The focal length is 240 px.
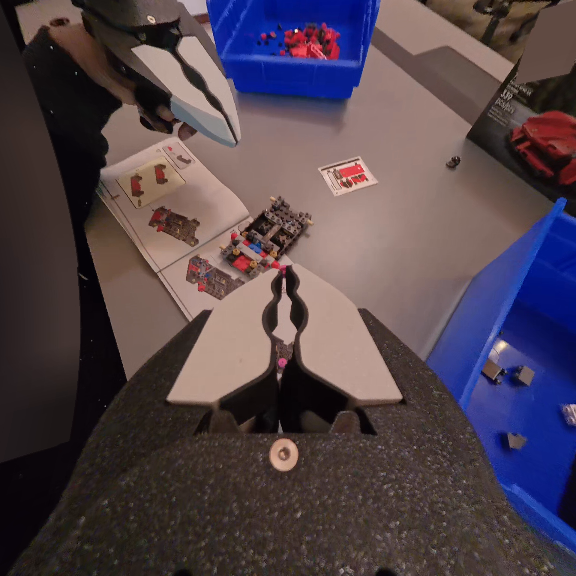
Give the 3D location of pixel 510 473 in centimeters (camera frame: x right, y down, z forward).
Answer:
(18.5, 15.4, 20.1)

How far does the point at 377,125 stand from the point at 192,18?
27.4cm

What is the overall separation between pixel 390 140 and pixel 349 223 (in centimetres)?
17.0

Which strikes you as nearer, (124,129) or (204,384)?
(204,384)

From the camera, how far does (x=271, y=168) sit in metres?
0.334

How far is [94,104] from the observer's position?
0.790 ft

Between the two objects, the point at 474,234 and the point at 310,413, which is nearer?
the point at 310,413

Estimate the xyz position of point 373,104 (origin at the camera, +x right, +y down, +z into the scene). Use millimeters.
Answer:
(139, -298, 392)

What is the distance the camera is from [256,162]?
0.338m

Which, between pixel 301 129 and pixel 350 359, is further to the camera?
pixel 301 129

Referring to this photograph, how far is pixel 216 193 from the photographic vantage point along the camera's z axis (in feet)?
1.016

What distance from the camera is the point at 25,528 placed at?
7.39 inches

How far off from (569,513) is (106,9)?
51.7cm

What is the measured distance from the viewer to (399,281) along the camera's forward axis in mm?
272

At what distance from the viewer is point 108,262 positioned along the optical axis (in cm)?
27.4

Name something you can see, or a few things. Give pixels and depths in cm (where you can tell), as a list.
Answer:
- sticker sheet (347, 176): 33.2 cm
- blue bin (293, 71): 34.5 cm
- tiny pink stud (283, 268)
- open instruction booklet (174, 215): 29.4 cm
- partly built lego car (271, 237): 27.8 cm

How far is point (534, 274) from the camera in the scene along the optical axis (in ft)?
0.771

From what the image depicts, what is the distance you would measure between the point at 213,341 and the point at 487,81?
0.631 m
